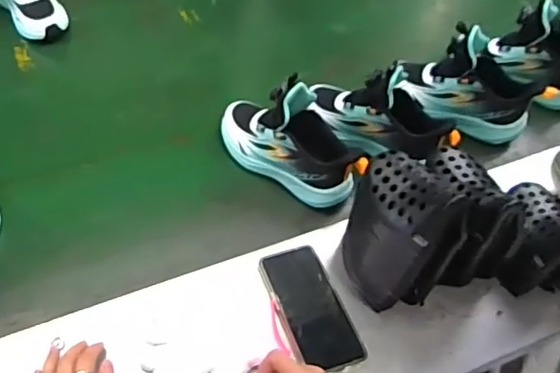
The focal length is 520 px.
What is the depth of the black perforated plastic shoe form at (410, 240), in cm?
58.6
